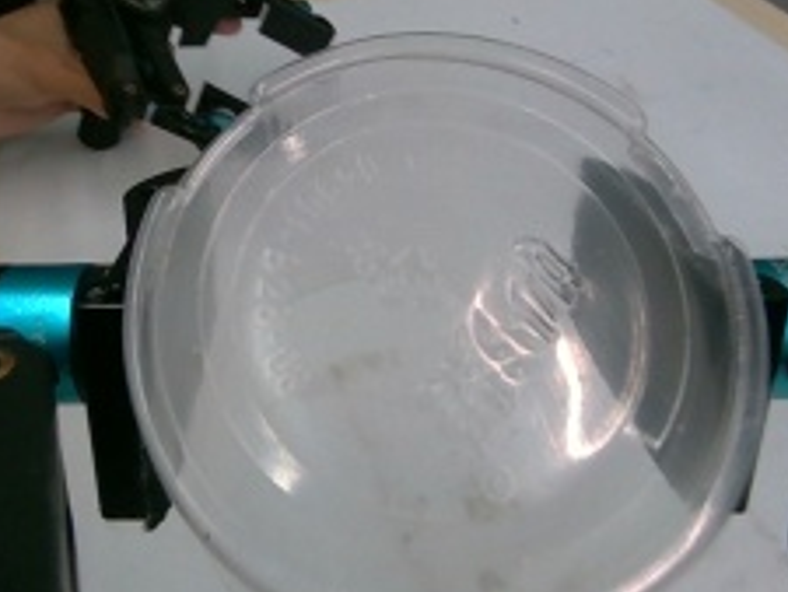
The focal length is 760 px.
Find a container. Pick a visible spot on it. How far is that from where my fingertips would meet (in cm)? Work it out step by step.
Where the fingertips would meet: pixel (374, 232), depth ≈ 11.2 cm
Container: pixel (446, 341), depth ≈ 8.4 cm
Forward = object depth − fingertip depth = 8.4 − 11.2 = -2.8 cm
Right of the fingertips ≈ 0.6 cm
Down from the fingertips ≈ 1.0 cm
Straight-line distance = √(forward² + right² + down²) = √((-2.8)² + 0.6² + 1.0²) = 3.0 cm
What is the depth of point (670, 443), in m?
0.08
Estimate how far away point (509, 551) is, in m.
0.08
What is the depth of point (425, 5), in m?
0.56
